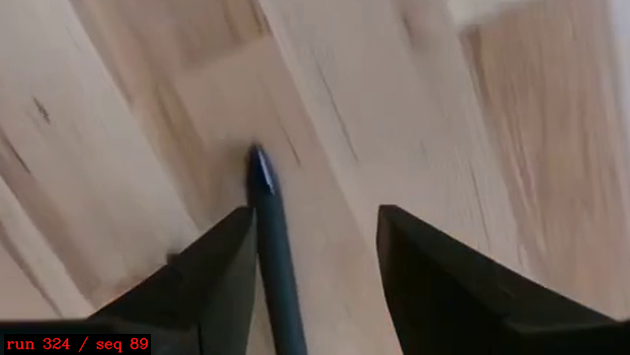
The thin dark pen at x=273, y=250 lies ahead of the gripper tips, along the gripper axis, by 1 in.
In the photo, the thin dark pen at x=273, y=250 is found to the left of the gripper.
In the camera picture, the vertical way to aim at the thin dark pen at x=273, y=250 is down.
